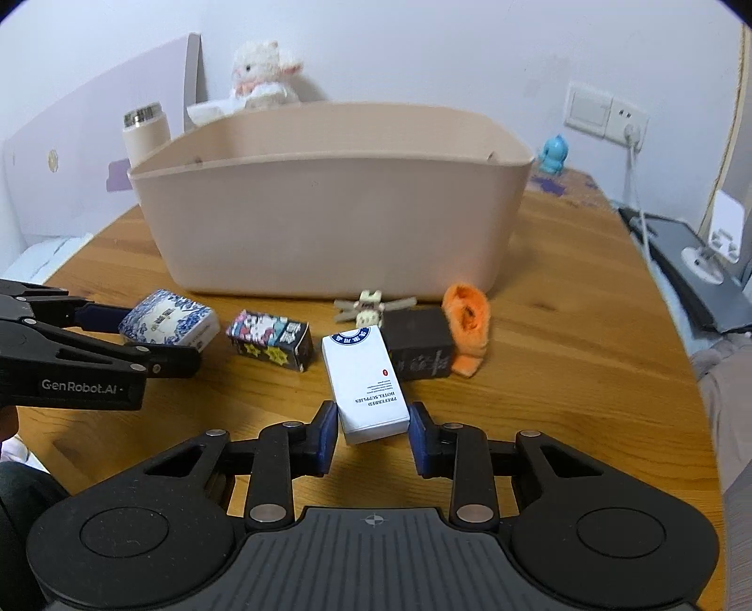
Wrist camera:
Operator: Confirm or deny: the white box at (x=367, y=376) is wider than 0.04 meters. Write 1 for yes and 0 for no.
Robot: 0
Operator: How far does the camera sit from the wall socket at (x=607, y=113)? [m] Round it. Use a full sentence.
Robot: The wall socket at (x=607, y=113) is at a depth of 0.45 meters.
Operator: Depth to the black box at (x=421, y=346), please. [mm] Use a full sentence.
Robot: In camera coordinates, the black box at (x=421, y=346) has a depth of 194 millimeters.
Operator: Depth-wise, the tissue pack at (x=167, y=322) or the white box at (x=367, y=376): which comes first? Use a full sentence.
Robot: Of the two, the tissue pack at (x=167, y=322) and the white box at (x=367, y=376), the one nearest the camera is the white box.
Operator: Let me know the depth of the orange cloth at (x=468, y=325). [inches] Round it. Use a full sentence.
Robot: Along the camera's viewing axis, the orange cloth at (x=468, y=325) is 8 inches out.
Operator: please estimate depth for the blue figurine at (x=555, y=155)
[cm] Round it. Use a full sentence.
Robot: The estimated depth of the blue figurine at (x=555, y=155) from the camera is 49 centimeters.
